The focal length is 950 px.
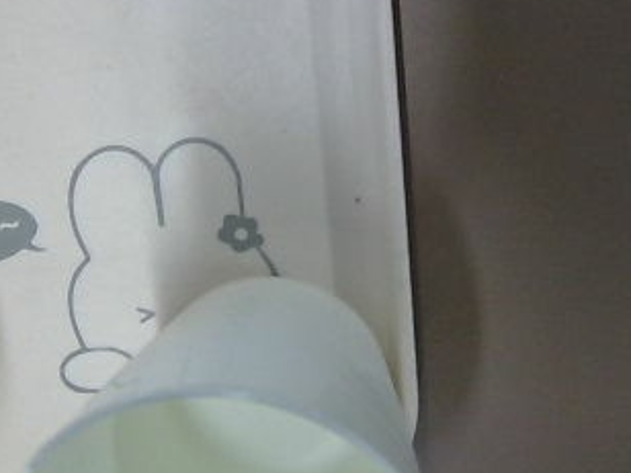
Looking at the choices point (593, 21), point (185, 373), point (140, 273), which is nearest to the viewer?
point (185, 373)

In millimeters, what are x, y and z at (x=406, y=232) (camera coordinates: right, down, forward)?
(22, -1, 226)

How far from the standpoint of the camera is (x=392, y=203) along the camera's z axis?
225 millimetres

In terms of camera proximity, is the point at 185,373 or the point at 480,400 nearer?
the point at 185,373

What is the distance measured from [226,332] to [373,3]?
0.08 meters

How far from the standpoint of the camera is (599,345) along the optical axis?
0.779 feet

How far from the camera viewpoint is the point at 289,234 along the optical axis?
232mm

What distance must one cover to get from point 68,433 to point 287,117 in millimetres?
91

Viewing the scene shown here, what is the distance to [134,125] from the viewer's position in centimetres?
22.7

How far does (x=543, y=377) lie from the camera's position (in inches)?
9.50

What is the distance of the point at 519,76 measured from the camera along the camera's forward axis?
219 millimetres

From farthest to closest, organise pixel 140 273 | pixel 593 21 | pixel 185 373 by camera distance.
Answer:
pixel 140 273, pixel 593 21, pixel 185 373

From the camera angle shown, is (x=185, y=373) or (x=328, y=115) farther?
(x=328, y=115)

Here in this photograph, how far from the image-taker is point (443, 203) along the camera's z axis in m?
0.23

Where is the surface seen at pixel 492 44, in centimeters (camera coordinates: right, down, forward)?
(4.1, -4.5, 21.7)

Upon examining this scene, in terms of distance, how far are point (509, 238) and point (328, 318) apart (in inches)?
1.93

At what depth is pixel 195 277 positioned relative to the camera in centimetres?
23.8

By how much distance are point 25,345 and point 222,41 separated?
0.301ft

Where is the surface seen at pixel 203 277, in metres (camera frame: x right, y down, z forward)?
(-0.027, 0.010, 0.238)

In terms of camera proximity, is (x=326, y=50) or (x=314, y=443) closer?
(x=326, y=50)

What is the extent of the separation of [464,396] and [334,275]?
1.84 inches

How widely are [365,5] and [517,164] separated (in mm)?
53

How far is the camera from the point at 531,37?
21.6 centimetres
